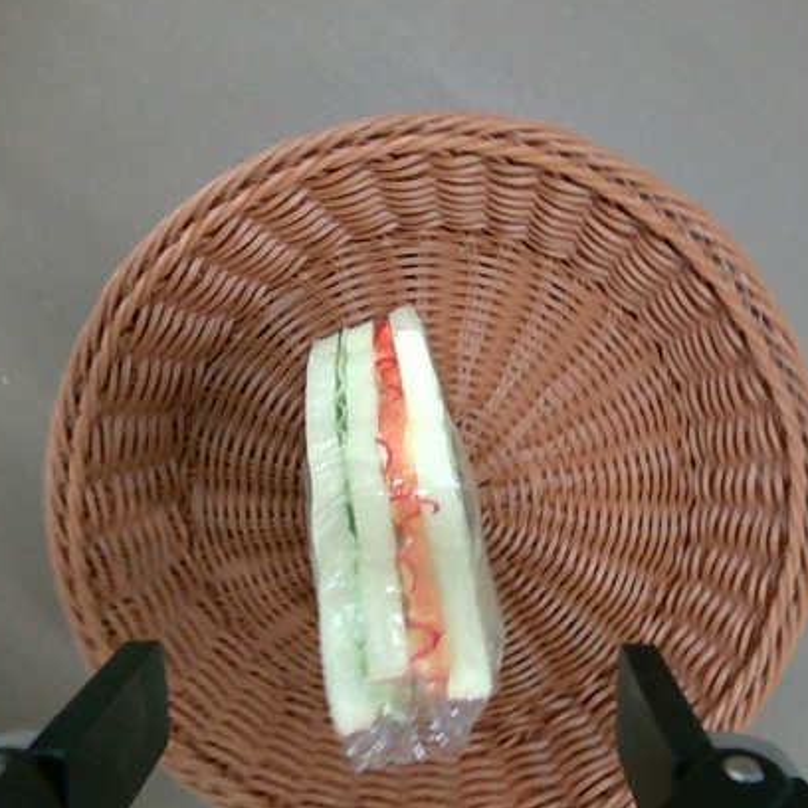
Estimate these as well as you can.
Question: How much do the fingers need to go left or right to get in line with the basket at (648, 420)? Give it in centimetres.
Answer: 9.4 centimetres right, roughly.

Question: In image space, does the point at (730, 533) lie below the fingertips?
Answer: No.

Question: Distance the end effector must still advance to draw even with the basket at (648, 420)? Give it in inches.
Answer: 6.5 inches ahead.

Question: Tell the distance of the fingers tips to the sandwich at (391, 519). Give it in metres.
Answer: 0.083 metres in a straight line.

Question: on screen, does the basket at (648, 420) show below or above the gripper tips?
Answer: The basket at (648, 420) appears above the gripper tips in the image.

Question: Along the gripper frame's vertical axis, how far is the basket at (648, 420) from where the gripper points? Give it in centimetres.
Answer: You'd move 2.1 centimetres up.

